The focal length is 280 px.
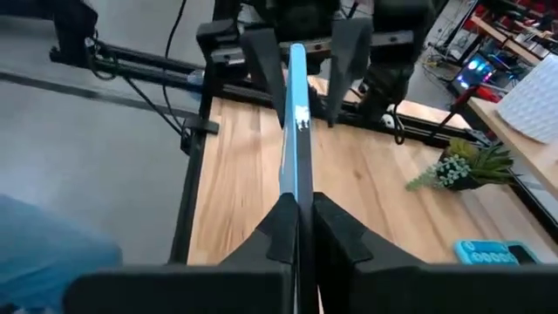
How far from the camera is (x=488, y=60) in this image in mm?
3070

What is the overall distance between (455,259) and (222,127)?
0.452 meters

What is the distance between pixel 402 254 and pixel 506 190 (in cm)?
79.2

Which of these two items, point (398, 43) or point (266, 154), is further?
point (266, 154)

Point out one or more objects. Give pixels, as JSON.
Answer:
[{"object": "light-blue sheet", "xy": [293, 180]}]

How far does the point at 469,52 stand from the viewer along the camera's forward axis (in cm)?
356.9

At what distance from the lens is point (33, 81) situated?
155.0 centimetres

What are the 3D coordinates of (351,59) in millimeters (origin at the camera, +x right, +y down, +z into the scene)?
(52, -69, 202)

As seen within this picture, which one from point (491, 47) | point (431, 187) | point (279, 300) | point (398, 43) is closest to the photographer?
point (279, 300)

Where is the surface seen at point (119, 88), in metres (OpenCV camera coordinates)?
(-0.970, -0.413, 1.708)

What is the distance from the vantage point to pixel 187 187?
0.399 metres

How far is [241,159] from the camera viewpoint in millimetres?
468

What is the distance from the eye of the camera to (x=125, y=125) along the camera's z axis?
153.4 cm

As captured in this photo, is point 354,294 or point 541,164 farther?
point 541,164

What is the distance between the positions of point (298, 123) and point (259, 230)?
0.145 ft

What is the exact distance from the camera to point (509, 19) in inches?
123.01

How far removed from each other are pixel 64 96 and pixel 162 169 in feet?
2.376

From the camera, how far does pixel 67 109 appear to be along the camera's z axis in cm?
148.7
